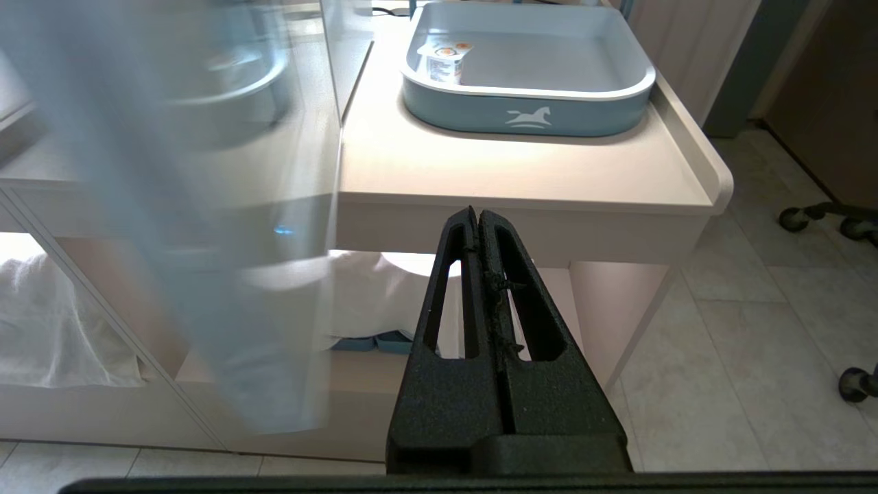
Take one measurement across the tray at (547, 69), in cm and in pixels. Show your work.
Real span ≈ 33.1 cm
Opposite edges: (403, 64), (655, 74)
Apparent span = sqrt((655 - 403)^2 + (74 - 64)^2) = 252 px
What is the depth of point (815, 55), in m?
1.945
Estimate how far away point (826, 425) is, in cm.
124.5
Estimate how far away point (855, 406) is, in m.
1.284
